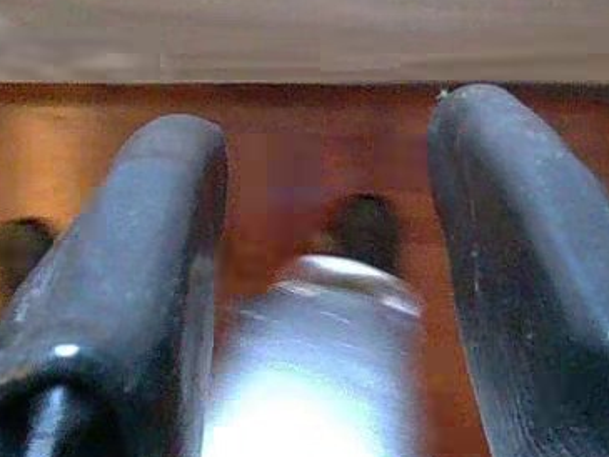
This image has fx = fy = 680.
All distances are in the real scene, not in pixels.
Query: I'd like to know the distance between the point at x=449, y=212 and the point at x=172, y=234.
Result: 4.1 cm
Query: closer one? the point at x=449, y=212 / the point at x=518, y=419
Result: the point at x=518, y=419
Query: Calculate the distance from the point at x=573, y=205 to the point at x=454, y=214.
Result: 2.4 cm
